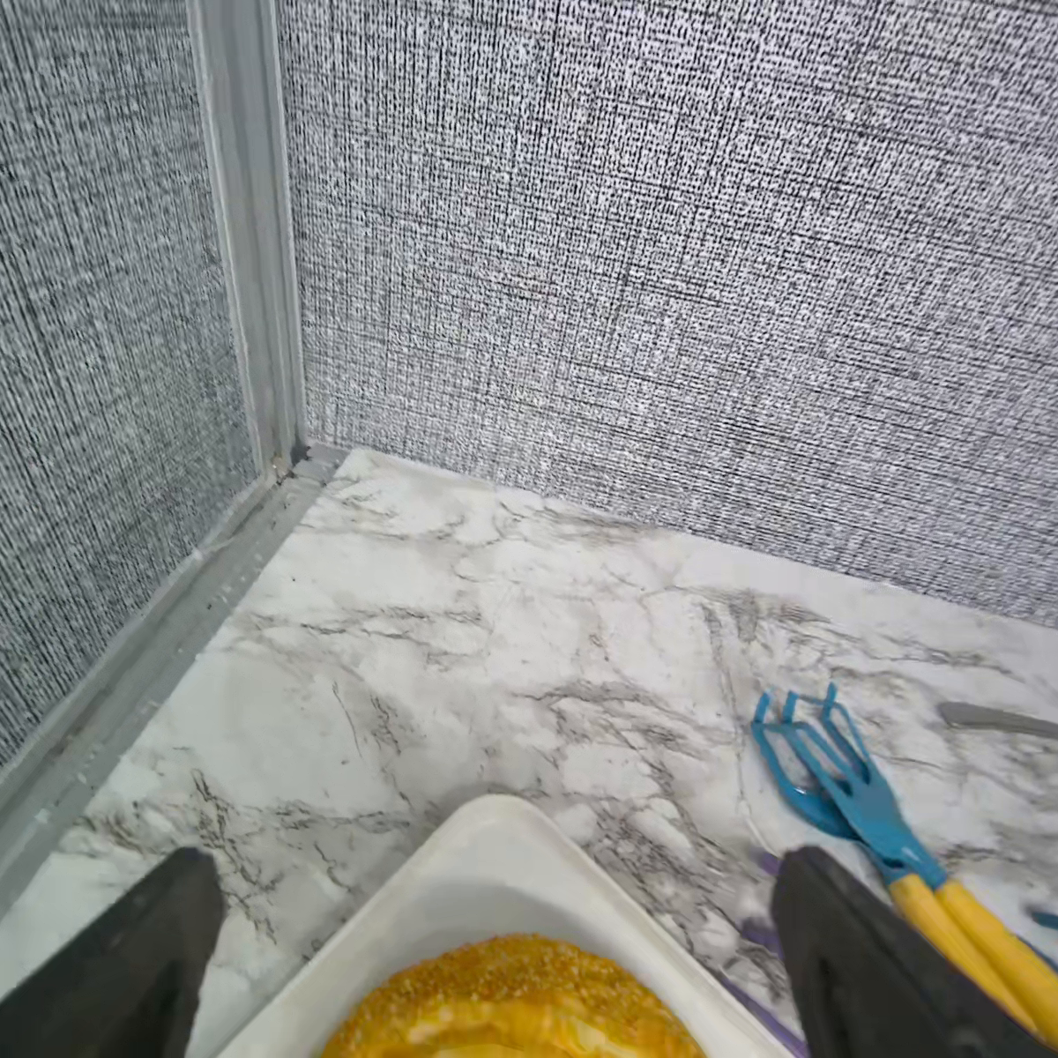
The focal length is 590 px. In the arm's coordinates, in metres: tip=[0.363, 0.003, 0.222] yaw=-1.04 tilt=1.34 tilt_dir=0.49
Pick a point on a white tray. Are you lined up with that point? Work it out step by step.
White tray: pixel (499, 875)
Going straight down, the gripper lands: below the picture
Offset right in the picture ~ 0.038 m
Offset up in the picture ~ 0.082 m
Picture right, in the arm's axes = (cos(yaw), sin(yaw)) = (cos(-1.04), sin(-1.04)) = (0.506, -0.862)
Picture up, in the arm's axes = (-sin(yaw), cos(yaw)) = (0.862, 0.506)
Move = offset right * picture right + offset up * picture up = 0.038 * (0.506, -0.862) + 0.082 * (0.862, 0.506) = (0.090, 0.009) m
New position = tip + move = (0.363, 0.003) + (0.090, 0.009) = (0.453, 0.012) m
Length of the move = sqrt(0.090**2 + 0.009**2) = 0.090 m
Lined up (within 0.02 m)? 0.090 >= 0.02, so no
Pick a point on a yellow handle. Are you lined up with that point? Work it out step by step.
Yellow handle: pixel (911, 894)
Going straight down, the gripper lands: below the picture
Offset right in the picture ~ 0.249 m
Offset up in the picture ~ 0.080 m
Picture right, in the arm's axes = (cos(yaw), sin(yaw)) = (cos(-1.04), sin(-1.04)) = (0.506, -0.862)
Picture up, in the arm's axes = (-sin(yaw), cos(yaw)) = (0.862, 0.506)
Move = offset right * picture right + offset up * picture up = 0.249 * (0.506, -0.862) + 0.080 * (0.862, 0.506) = (0.195, -0.174) m
New position = tip + move = (0.363, 0.003) + (0.195, -0.174) = (0.558, -0.171) m
Length of the move = sqrt(0.195**2 + (-0.174)**2) = 0.261 m
Lined up (within 0.02 m)? 0.261 >= 0.02, so no
